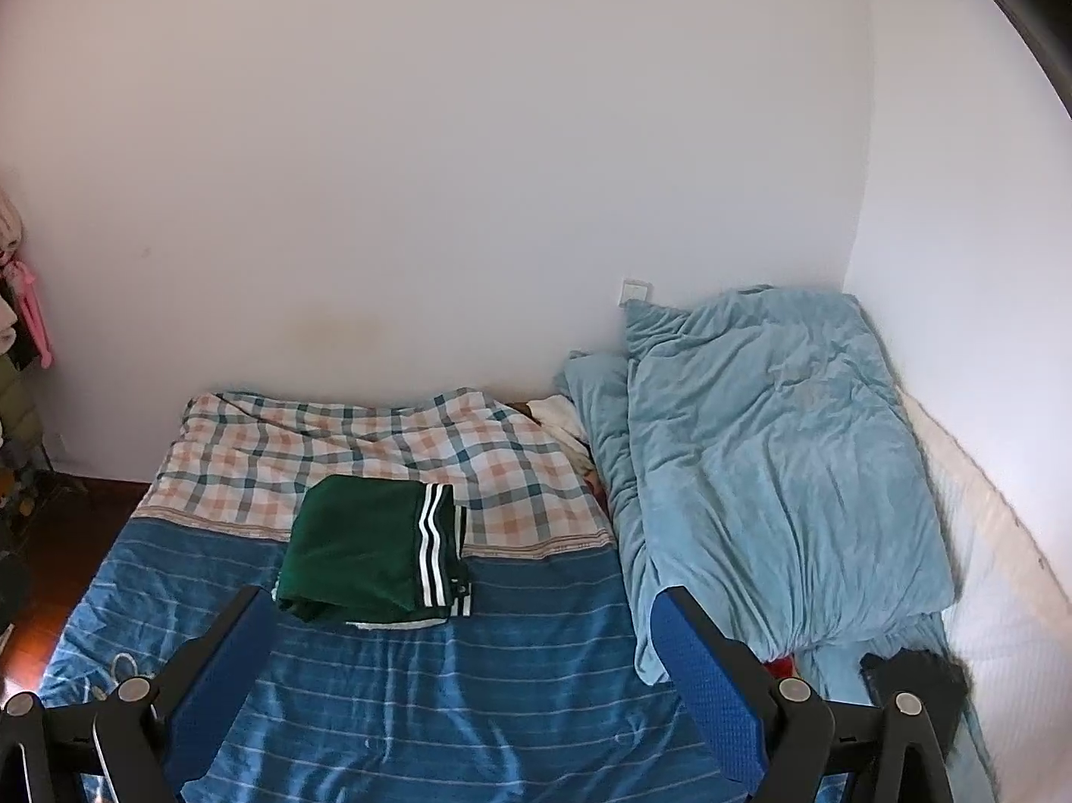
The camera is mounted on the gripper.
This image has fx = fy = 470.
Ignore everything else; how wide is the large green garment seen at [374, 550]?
366 mm or so.

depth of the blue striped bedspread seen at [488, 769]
About 707 mm.

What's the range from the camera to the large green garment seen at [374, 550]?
Estimated at 944 mm.

